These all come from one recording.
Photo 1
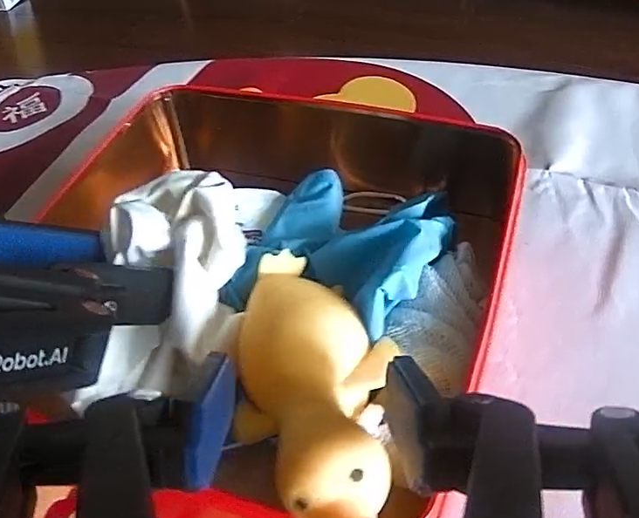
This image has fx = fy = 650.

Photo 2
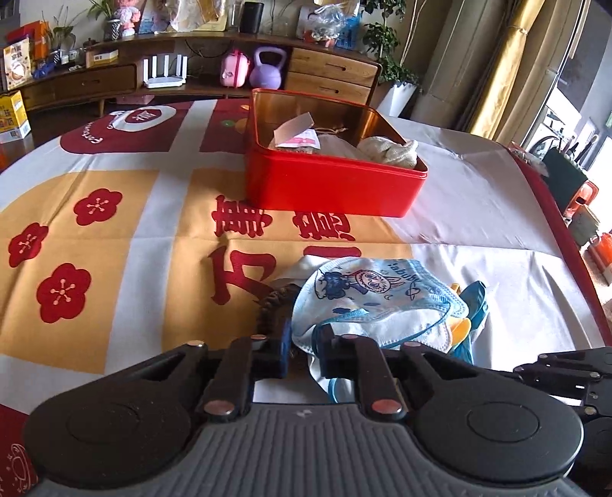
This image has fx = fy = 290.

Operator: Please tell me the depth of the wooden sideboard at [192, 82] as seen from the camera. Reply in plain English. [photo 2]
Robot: I'd estimate 1339 mm.
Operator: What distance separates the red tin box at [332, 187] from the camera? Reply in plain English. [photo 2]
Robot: Maybe 254 mm.
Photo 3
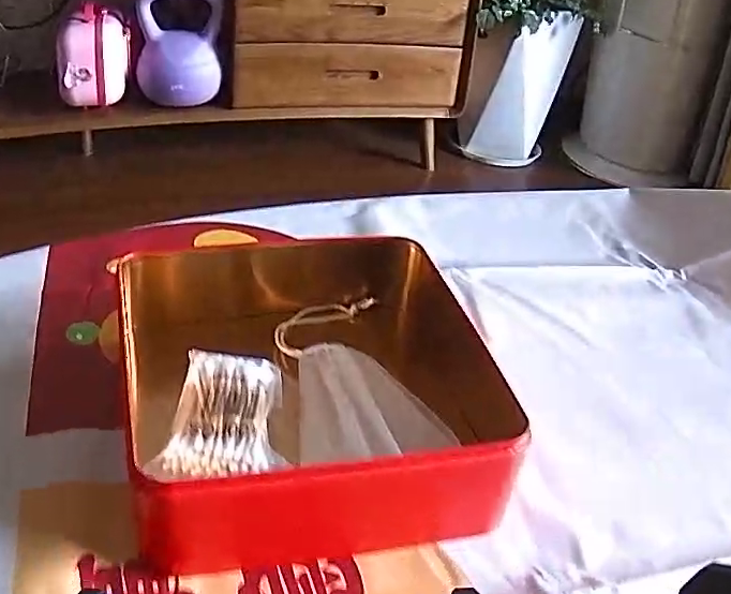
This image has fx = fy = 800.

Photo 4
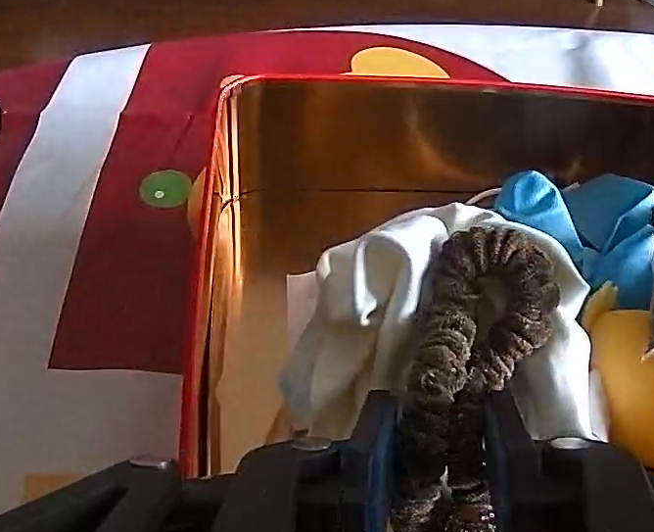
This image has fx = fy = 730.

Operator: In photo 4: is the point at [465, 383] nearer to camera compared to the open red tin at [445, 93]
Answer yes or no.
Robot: Yes.
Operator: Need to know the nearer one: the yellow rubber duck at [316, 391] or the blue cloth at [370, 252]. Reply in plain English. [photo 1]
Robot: The yellow rubber duck is the nearer one.
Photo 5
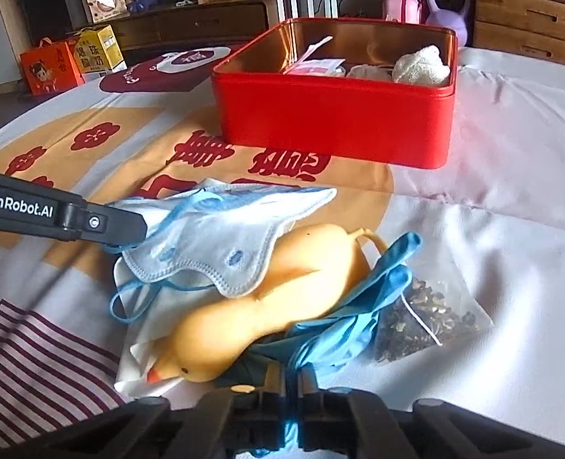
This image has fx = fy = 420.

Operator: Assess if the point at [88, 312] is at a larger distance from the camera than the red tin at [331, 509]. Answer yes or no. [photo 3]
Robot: Yes.
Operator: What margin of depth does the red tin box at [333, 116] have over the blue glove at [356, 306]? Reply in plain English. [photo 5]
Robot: That's about 121 mm.
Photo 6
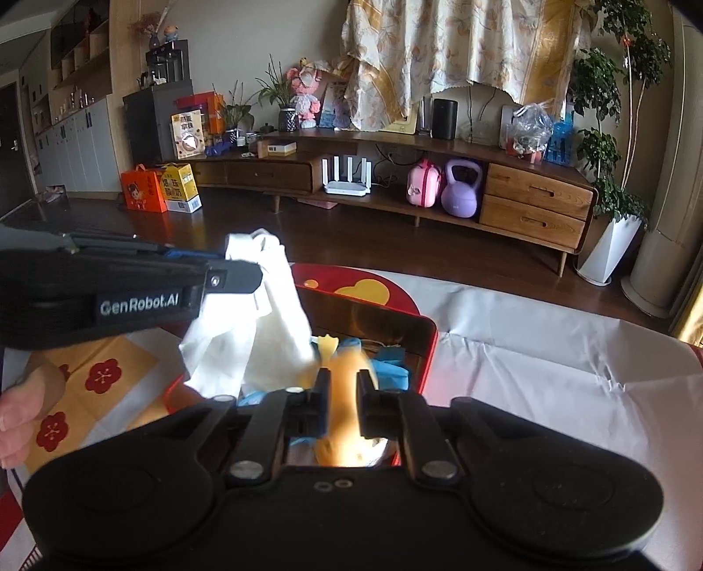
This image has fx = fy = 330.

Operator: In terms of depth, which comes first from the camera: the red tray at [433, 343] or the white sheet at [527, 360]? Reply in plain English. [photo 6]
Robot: It's the red tray.
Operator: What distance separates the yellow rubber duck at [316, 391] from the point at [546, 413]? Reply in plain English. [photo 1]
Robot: It's about 109 mm.
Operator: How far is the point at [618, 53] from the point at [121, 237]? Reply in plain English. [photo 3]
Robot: Around 1544 mm, point to point.
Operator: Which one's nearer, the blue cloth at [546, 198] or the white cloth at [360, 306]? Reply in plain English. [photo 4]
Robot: That's the white cloth.
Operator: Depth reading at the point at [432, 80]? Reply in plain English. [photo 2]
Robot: Approximately 1410 mm.
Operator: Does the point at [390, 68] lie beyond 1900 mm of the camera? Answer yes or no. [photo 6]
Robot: No.
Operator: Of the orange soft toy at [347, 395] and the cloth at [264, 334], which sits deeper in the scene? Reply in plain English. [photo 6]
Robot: The cloth sits farther back.
